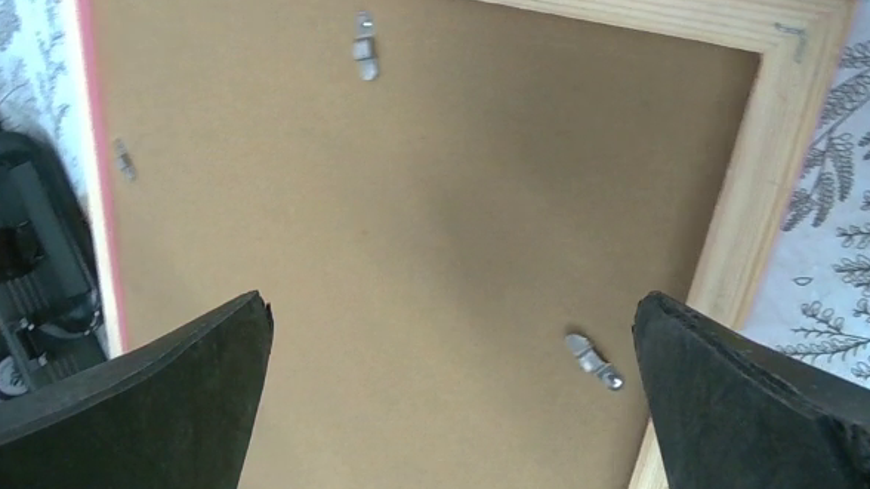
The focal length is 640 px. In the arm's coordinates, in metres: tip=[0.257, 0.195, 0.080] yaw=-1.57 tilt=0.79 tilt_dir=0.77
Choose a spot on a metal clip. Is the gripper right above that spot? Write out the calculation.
Metal clip: pixel (598, 368)
Where the gripper would land: (574, 231)
Offset right in the picture: about 0.011 m
Offset up in the picture: about -0.045 m
Picture right, in the arm's axes = (cos(yaw), sin(yaw)) = (cos(-1.57), sin(-1.57)) = (0.001, -1.000)
Picture up, in the arm's axes = (-sin(yaw), cos(yaw)) = (1.000, 0.001)
Move = offset right * picture right + offset up * picture up = 0.011 * (0.001, -1.000) + (-0.045) * (1.000, 0.001) = (-0.045, -0.011) m
Goal = tip + move = (0.257, 0.195) + (-0.045, -0.011) = (0.212, 0.184) m
Distance to move = sqrt((-0.045)^2 + (-0.011)^2) = 0.046 m
Lined up (within 0.02 m)? 0.046 >= 0.02, so no
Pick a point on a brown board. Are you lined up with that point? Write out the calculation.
Brown board: pixel (454, 205)
Where the gripper would land: (574, 231)
Offset right in the picture: about -0.045 m
Offset up in the picture: about 0.001 m
Picture right, in the arm's axes = (cos(yaw), sin(yaw)) = (cos(-1.57), sin(-1.57)) = (0.001, -1.000)
Picture up, in the arm's axes = (-sin(yaw), cos(yaw)) = (1.000, 0.001)
Move = offset right * picture right + offset up * picture up = -0.045 * (0.001, -1.000) + 0.001 * (1.000, 0.001) = (0.001, 0.045) m
Goal = tip + move = (0.257, 0.195) + (0.001, 0.045) = (0.258, 0.240) m
Distance to move = sqrt(0.001^2 + 0.045^2) = 0.045 m
Lined up (within 0.02 m)? 0.045 >= 0.02, so no
